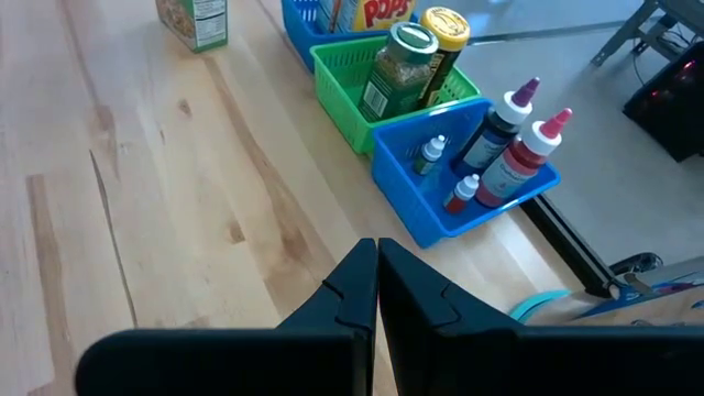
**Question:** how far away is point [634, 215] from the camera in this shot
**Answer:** 173 cm.

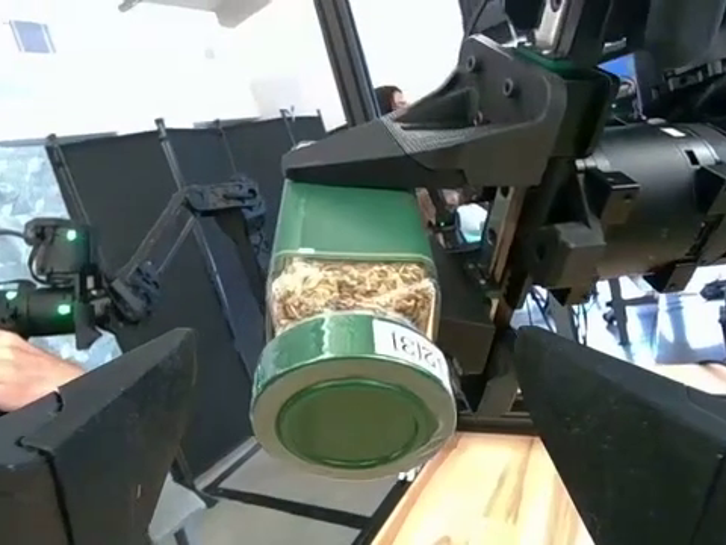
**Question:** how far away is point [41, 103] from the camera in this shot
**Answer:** 226 cm.

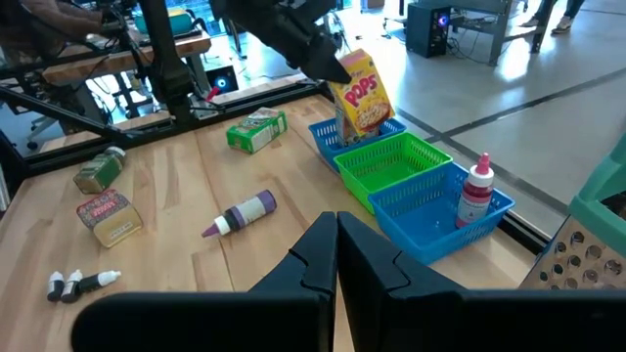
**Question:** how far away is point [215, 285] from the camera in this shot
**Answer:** 42 cm.

